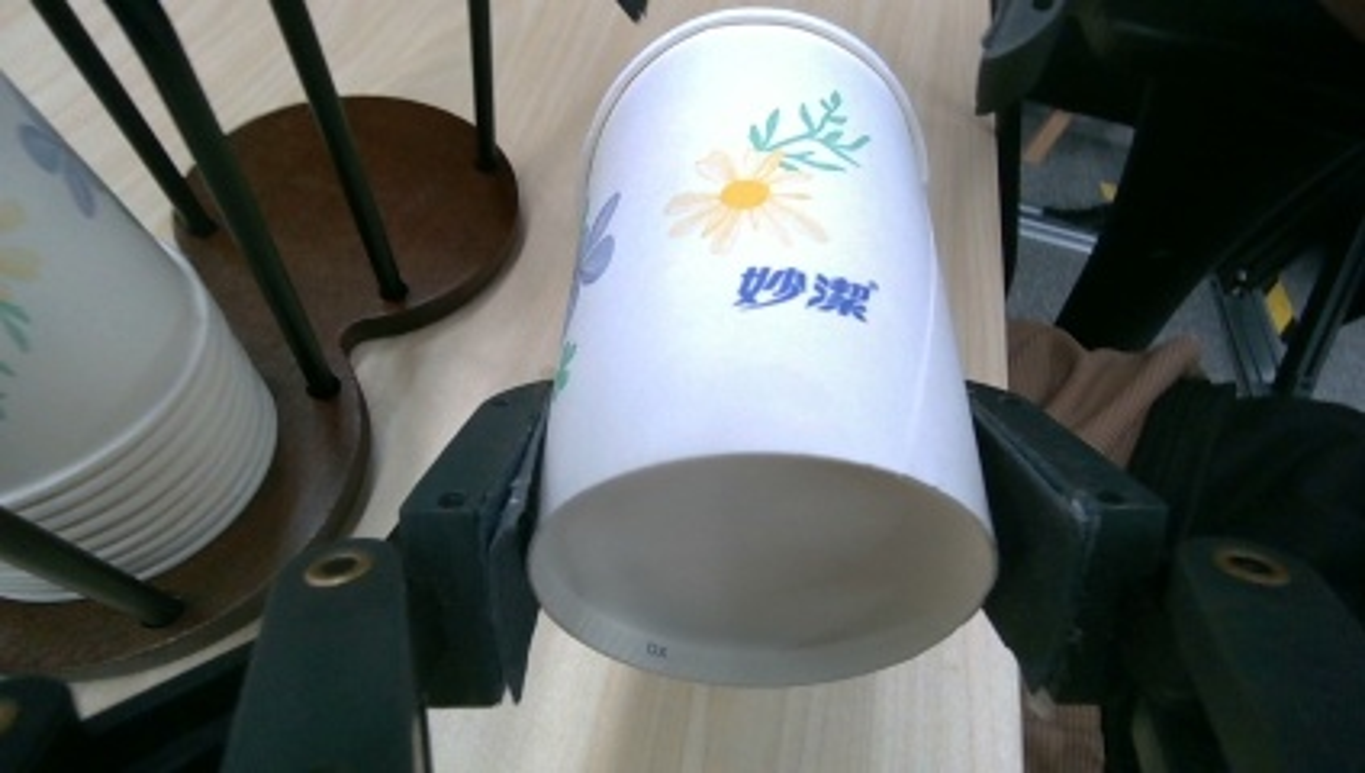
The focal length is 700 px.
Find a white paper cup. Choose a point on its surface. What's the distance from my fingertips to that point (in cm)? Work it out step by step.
Where the fingertips would meet: pixel (746, 426), depth ≈ 11.2 cm
White paper cup: pixel (764, 542), depth ≈ 6.8 cm
Ahead = object depth - fingertip depth = 6.8 - 11.2 = -4.4 cm
Right of the fingertips ≈ -0.2 cm
Down from the fingertips ≈ 0.9 cm
Straight-line distance = √(ahead² + right² + down²) = √((-4.4)² + (-0.2)² + 0.9²) = 4.5 cm
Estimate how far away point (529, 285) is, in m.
0.235
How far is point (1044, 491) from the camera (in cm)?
6.4
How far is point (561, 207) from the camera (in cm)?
25.8
